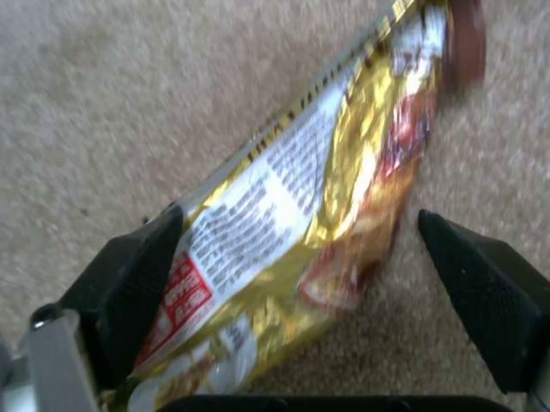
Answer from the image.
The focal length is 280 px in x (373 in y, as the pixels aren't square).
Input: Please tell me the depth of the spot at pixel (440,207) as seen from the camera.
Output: I'd estimate 12.6 cm.
